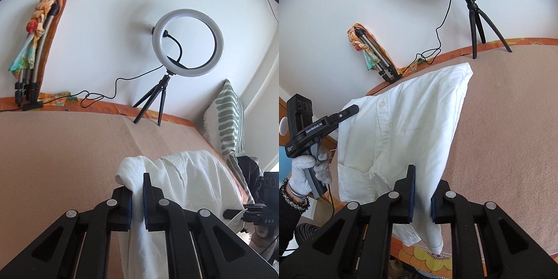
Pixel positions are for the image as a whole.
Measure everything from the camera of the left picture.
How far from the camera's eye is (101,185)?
0.776 ft

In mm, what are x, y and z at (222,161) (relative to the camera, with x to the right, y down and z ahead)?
(468, 122, 628)

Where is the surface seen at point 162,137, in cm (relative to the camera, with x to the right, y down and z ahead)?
(8.3, -0.7, 47.5)

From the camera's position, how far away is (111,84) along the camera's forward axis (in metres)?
0.443

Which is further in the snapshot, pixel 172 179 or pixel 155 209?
pixel 172 179

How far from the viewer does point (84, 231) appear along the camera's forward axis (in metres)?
0.061

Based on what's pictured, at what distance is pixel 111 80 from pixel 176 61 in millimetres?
235

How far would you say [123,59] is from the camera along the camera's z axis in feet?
1.262

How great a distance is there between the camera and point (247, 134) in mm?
1110

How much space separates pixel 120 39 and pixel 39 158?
1.300 feet

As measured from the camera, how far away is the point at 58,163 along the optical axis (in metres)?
0.220

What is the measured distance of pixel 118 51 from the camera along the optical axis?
0.356m

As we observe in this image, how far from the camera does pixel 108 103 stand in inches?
19.03

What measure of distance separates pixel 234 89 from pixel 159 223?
3.881ft

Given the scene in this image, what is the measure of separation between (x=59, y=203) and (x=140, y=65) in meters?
0.480

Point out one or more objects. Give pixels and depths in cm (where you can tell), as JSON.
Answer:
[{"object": "colourful scarf", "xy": [31, 53]}, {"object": "small tripod", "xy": [162, 82], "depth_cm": 42.7}, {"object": "shirt", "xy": [193, 182]}, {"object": "green-striped pillow", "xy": [227, 122], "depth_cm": 70.6}]

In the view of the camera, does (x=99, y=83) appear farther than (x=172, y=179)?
Yes

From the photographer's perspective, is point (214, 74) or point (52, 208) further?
point (214, 74)
